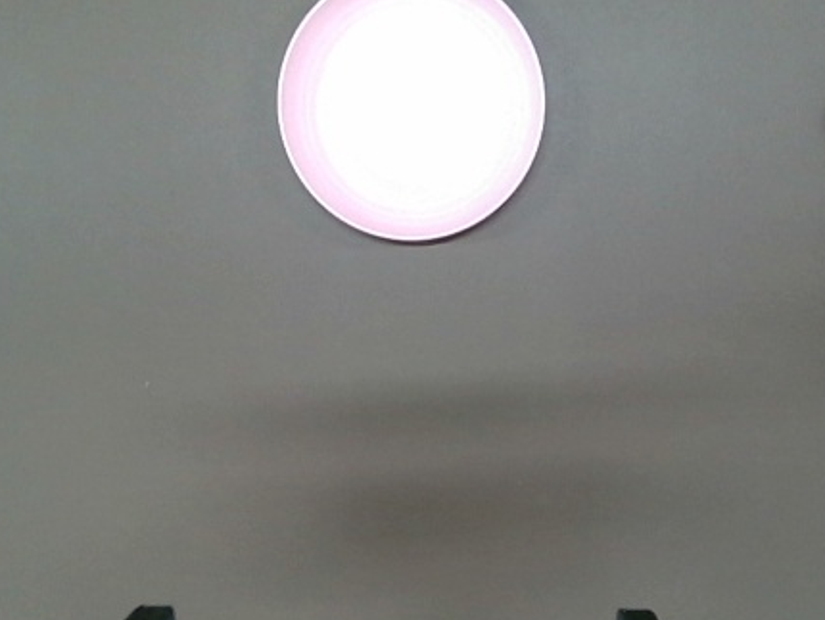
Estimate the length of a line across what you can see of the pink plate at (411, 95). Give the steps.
Physical size ≈ 19.5 cm
Opposite edges: (279, 102), (543, 102)
Size in pixels = 543 − 279 = 264 px
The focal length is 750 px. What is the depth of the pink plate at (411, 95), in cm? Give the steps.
Depth = focal length × physical size / size in pixels = 750 × 19.5 / 264 = 55.4 cm
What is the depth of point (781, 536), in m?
0.605
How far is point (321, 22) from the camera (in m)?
0.541
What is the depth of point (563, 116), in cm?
56.3
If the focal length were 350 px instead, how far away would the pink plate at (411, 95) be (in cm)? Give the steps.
Depth = focal length × physical size / size in pixels = 350 × 19.5 / 264 = 25.9 cm
